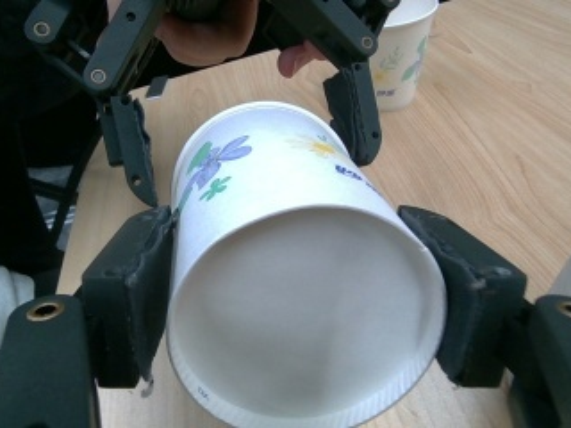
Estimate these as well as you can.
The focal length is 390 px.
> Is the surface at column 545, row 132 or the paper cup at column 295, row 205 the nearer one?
the paper cup at column 295, row 205
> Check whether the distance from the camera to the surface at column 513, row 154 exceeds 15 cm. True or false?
true
